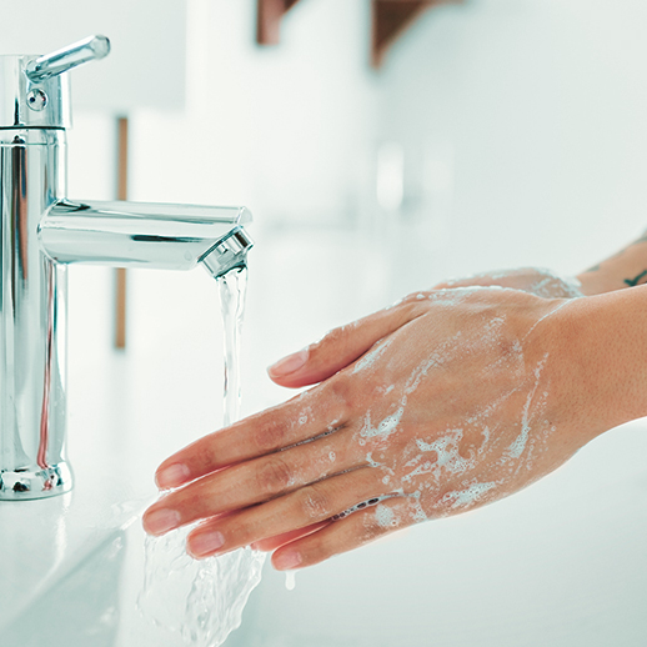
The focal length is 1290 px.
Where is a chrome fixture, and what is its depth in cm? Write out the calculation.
Location: (40, 259)
Edges: (24, 497), (73, 44)
Span in the image = √((73 - 24)² + (497 - 44)²) = 456 px
Actual span ≈ 17.0 cm
Distance from the camera = focal length · actual span / span in the image = 1290 · 17.0 / 456 = 48.1 cm
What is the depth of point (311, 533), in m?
0.486
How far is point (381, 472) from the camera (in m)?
0.475
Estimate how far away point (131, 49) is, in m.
0.639
